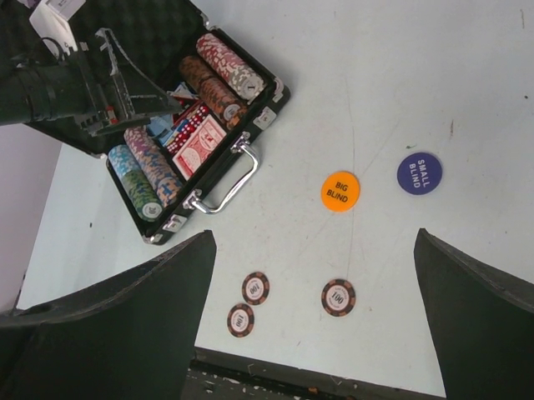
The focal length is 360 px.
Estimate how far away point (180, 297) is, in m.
0.110
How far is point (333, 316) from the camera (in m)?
0.394
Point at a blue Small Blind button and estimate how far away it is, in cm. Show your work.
Location: (419, 173)
Edges: (396, 173), (442, 173)
Apparent size = 442 − 396 = 46 px
True size ≈ 4.8 cm
Depth = focal length × true size ÷ apparent size = 360 × 4.8 ÷ 46 = 37.6 cm
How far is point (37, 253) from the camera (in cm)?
69.8
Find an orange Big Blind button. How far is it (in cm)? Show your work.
Location: (339, 190)
Edges: (320, 192), (360, 192)
Apparent size = 360 − 320 = 40 px
True size ≈ 4.9 cm
Depth = focal length × true size ÷ apparent size = 360 × 4.9 ÷ 40 = 44.1 cm
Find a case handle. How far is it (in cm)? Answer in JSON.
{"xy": [239, 186], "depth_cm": 49.5}
